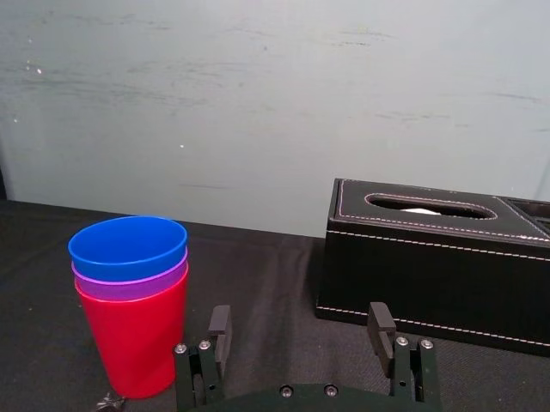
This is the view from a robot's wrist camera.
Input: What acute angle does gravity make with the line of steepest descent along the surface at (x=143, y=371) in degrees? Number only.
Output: 7
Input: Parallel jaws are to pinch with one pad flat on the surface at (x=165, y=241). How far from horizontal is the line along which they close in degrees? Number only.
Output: 5
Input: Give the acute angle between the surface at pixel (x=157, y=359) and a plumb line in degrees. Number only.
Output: 7
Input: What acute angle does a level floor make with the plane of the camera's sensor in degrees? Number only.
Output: 69
